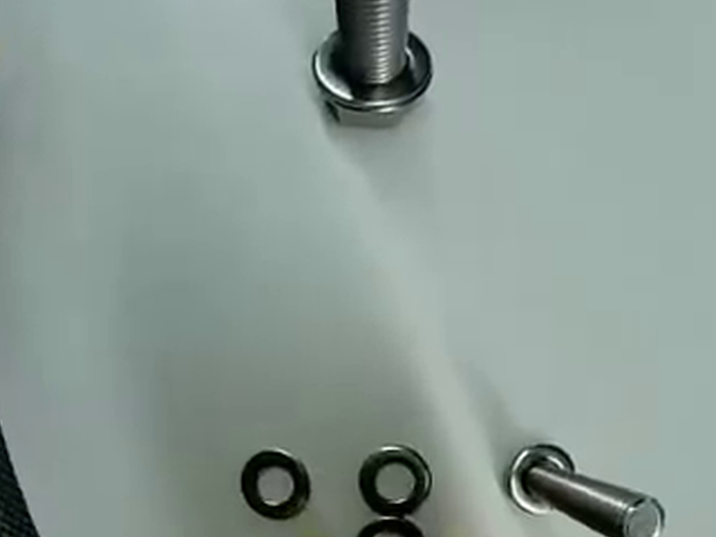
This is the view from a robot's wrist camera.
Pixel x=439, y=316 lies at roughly 13.0 cm from the camera.
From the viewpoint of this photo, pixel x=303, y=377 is 12.7 cm away.
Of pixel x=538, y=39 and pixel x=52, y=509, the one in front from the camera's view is pixel x=52, y=509.
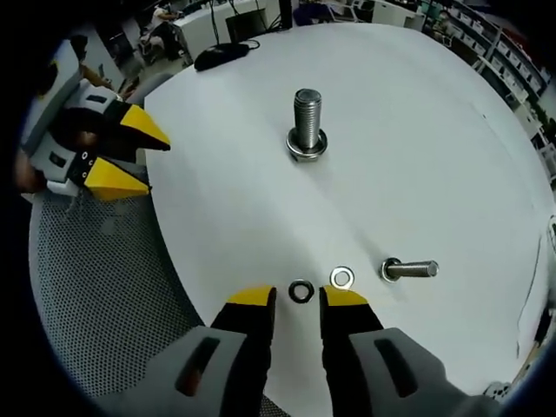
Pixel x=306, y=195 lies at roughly 15.6 cm from the camera.
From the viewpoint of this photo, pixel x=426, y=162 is 15.8 cm away.
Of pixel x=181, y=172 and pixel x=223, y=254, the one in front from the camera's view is pixel x=223, y=254.
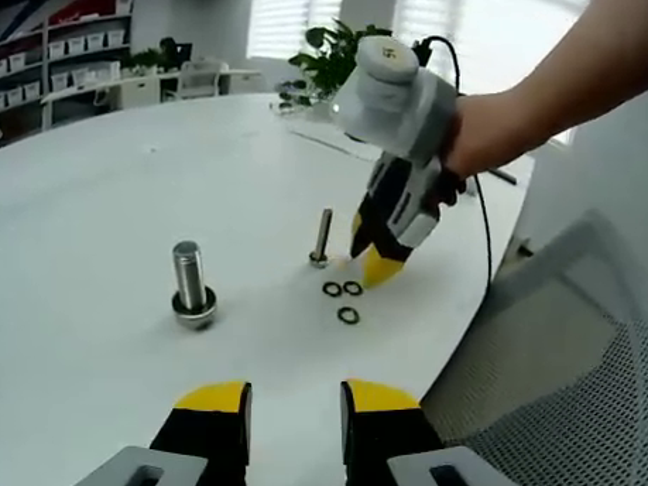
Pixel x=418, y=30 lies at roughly 198.5 cm from the camera.
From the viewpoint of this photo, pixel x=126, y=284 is 22.7 cm away.
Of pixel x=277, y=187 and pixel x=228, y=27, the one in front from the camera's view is pixel x=277, y=187.
